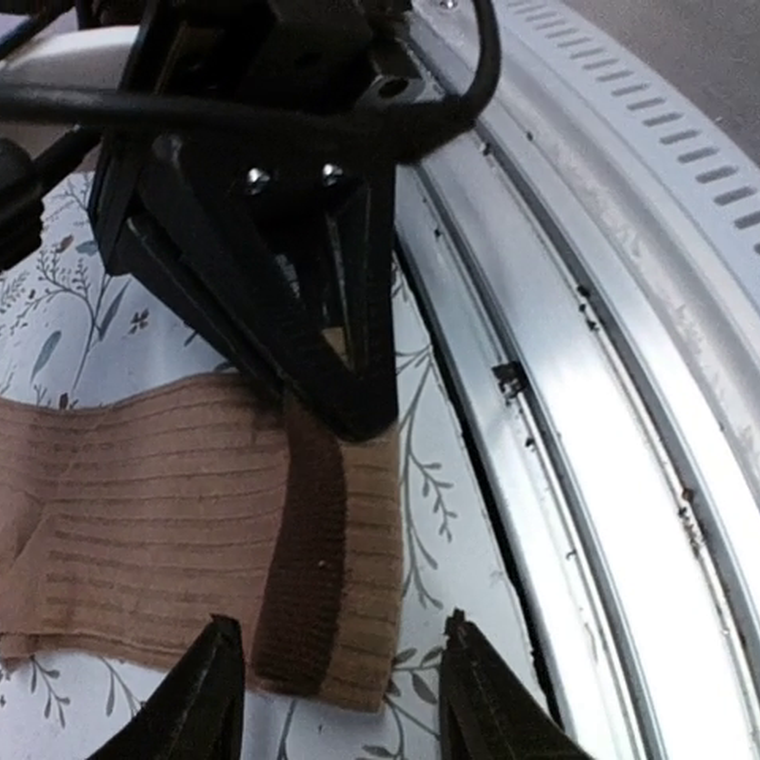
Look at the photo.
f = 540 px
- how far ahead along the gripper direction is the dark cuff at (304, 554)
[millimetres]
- Roughly 26mm ahead of the tips.
